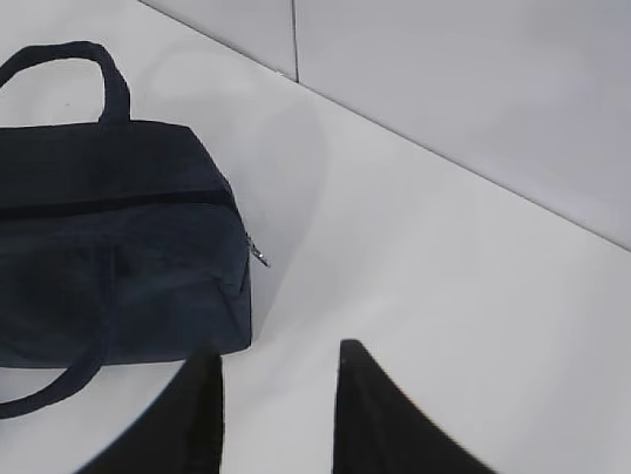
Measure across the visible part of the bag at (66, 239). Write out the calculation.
Actual size: about 23.3 cm
Edge pixels: (12, 56), (104, 364)
Size in pixels = sqrt((104 - 12)^2 + (364 - 56)^2) = 321 px
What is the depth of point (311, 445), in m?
0.46
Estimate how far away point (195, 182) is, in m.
0.36
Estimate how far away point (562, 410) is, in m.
0.46
